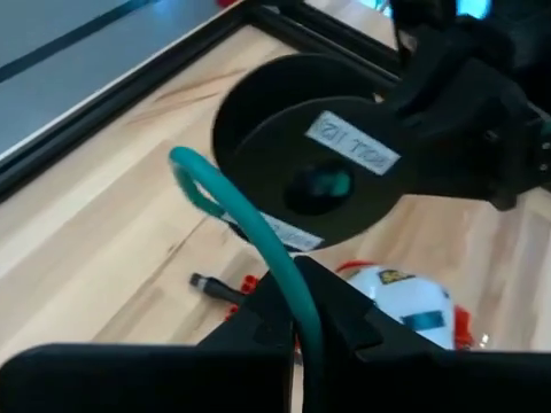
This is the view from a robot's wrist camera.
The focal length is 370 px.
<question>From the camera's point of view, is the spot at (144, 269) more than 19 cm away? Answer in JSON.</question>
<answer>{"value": true}</answer>
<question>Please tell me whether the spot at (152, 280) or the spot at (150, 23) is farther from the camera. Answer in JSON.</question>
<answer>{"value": "spot at (150, 23)"}</answer>
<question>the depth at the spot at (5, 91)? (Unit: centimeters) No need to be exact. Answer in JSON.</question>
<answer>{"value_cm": 133}</answer>
